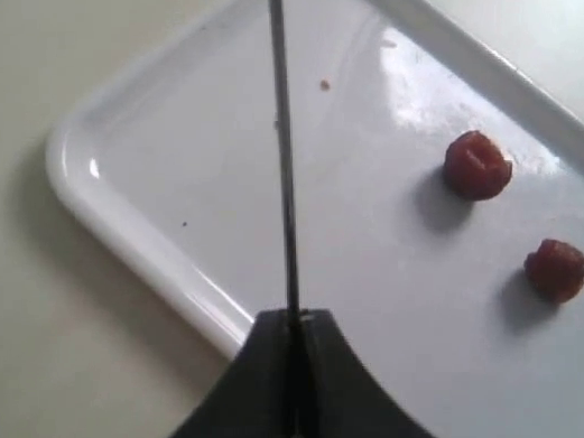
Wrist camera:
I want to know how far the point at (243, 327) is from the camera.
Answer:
~20 cm
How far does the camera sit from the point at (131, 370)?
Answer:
~19 cm
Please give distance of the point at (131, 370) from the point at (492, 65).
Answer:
~22 cm
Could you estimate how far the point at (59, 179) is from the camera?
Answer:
~20 cm
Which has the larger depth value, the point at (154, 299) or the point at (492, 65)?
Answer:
The point at (492, 65)
